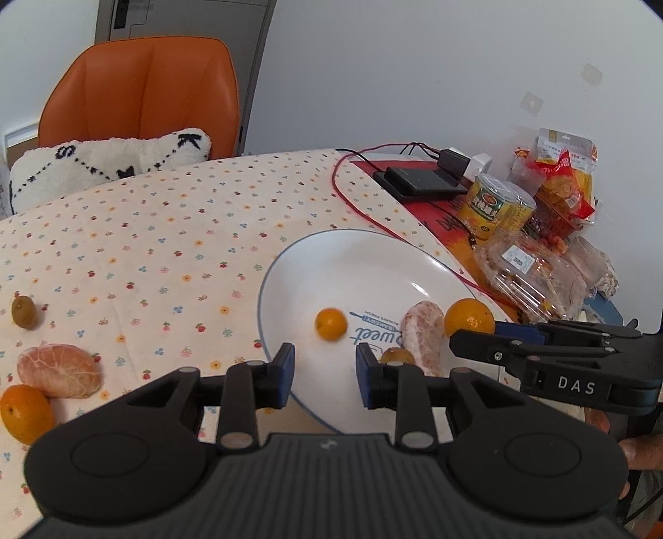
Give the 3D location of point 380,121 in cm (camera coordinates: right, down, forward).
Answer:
(18.3, -53.2, 95.3)

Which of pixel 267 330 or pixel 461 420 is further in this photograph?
pixel 267 330

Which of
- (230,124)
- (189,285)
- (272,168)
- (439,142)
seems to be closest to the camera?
(189,285)

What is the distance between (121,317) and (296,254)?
0.509 ft

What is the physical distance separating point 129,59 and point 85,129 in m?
0.180

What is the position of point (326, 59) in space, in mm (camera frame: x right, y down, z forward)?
(-4, -875, 1022)

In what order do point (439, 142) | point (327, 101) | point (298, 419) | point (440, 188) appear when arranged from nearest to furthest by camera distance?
point (298, 419), point (440, 188), point (439, 142), point (327, 101)

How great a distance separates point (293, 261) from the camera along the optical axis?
0.250 metres

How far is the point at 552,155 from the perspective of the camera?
0.536m

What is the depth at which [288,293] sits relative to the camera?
237mm

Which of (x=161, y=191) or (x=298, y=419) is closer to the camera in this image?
(x=298, y=419)

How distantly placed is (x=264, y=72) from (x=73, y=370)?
1663 millimetres

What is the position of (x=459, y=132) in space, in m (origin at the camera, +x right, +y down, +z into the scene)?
(0.380, -0.414, 0.761)

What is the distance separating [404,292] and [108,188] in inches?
14.44

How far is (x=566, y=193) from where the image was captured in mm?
488

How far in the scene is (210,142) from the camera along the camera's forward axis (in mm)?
528

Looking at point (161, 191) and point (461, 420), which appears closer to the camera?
point (461, 420)

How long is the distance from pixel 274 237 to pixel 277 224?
2.2 centimetres

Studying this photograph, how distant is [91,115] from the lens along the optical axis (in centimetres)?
44.9

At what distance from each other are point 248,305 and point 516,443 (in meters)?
0.225

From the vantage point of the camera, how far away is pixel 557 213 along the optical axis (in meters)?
0.512

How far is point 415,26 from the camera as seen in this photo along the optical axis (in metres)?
0.705

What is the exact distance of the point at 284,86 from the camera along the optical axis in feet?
4.147
